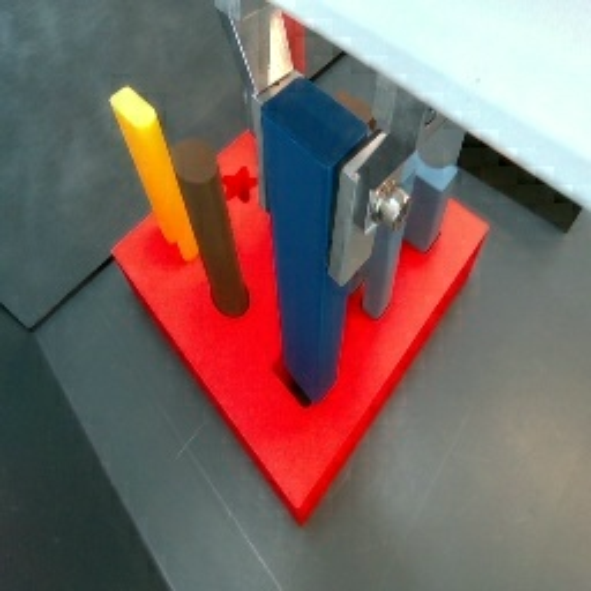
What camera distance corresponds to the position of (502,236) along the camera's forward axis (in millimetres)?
355

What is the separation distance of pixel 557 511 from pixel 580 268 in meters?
0.18

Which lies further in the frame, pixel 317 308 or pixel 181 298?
pixel 181 298

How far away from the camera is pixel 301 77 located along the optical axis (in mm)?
137

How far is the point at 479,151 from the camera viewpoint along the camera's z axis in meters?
0.38

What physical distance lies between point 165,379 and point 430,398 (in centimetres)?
22.3

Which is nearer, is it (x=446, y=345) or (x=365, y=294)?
(x=365, y=294)

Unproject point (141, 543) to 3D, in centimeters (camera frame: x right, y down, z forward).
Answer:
(-10.5, 13.2, 25.6)

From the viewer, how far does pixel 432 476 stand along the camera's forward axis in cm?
26.4

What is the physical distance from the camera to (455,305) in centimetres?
32.5

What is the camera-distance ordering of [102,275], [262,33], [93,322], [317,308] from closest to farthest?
[262,33]
[317,308]
[93,322]
[102,275]

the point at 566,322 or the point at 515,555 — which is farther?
the point at 566,322

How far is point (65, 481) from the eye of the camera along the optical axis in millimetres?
240

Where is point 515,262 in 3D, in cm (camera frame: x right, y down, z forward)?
(21.7, -2.6, 34.2)

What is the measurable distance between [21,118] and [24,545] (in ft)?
0.94

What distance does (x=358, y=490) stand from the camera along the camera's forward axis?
26.4cm

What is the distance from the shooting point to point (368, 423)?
0.885 feet

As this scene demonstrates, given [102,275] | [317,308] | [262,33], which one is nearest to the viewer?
[262,33]

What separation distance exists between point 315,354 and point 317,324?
0.03 meters

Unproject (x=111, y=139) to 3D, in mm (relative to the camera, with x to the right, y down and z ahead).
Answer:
(-181, -122, 368)

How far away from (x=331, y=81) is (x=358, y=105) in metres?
0.21

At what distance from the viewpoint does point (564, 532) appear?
243mm

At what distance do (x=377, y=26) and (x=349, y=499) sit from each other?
244mm
